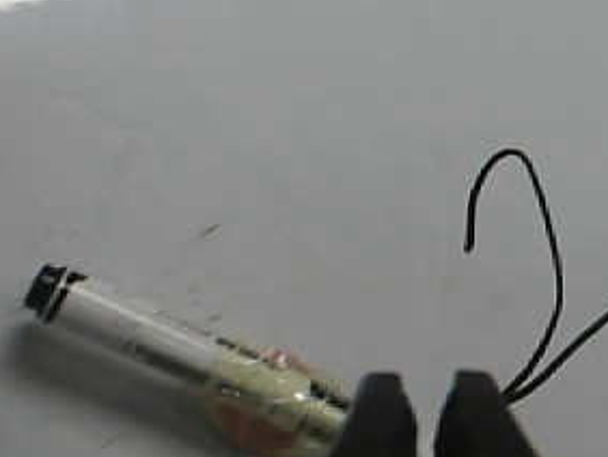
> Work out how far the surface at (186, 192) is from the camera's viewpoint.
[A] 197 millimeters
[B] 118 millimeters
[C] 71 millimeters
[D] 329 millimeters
D
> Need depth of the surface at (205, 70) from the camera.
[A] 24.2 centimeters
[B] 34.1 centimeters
B
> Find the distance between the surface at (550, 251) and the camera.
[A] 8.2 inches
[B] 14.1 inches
B
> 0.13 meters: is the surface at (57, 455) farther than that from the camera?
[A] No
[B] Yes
B
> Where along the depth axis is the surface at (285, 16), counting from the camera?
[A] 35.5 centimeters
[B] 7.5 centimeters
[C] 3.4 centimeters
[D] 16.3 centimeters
A
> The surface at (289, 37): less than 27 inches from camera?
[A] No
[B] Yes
B
